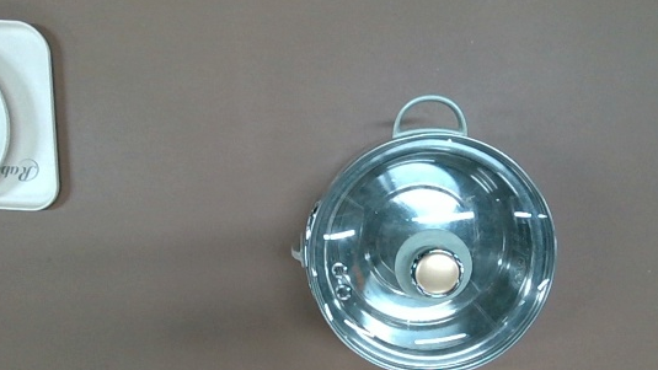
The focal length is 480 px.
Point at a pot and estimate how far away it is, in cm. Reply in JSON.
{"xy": [432, 264], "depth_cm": 40.9}
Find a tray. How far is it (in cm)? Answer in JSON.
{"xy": [21, 141], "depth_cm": 57.2}
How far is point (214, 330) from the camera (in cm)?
61.0
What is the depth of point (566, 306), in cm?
59.2
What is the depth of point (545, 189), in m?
0.569
